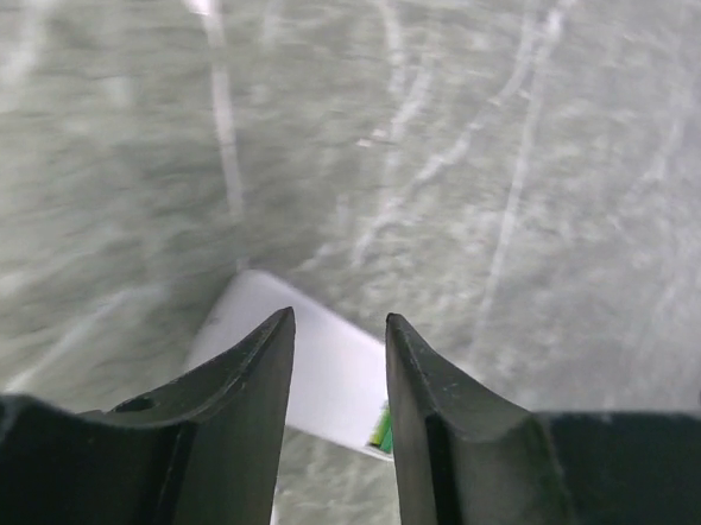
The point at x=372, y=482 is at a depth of twenty-seven centimetres.
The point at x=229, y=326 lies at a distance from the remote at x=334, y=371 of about six centimetres.
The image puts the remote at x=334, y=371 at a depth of twenty-two centimetres.
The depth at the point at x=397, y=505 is twenty-eight centimetres.
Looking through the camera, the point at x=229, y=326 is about twenty centimetres away.
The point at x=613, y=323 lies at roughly forty-one centimetres from the camera.
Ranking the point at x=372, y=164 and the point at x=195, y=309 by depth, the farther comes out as the point at x=372, y=164.
